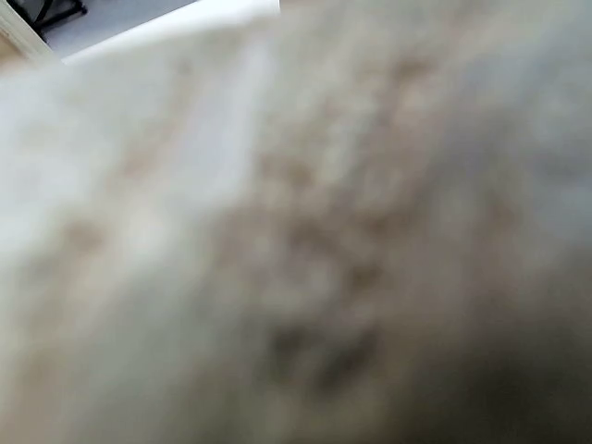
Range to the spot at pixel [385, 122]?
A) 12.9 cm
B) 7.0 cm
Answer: B
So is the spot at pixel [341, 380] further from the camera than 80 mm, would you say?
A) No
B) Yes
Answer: A
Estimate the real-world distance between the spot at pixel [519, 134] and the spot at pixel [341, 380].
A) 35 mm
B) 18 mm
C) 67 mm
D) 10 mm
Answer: C
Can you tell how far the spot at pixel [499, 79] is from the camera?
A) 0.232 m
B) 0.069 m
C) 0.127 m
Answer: B
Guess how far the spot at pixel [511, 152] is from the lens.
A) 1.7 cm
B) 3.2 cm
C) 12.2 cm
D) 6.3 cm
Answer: D
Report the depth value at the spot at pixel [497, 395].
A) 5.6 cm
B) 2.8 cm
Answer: A
